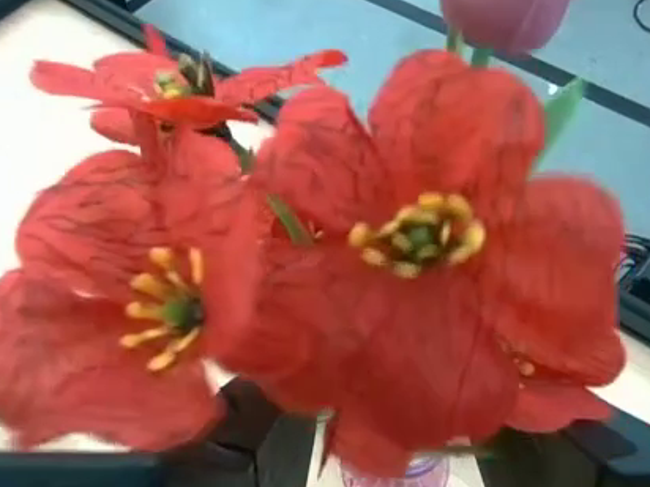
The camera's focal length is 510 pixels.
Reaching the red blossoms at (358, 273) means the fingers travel 0.9 cm left, 3.1 cm up and 3.4 cm back.
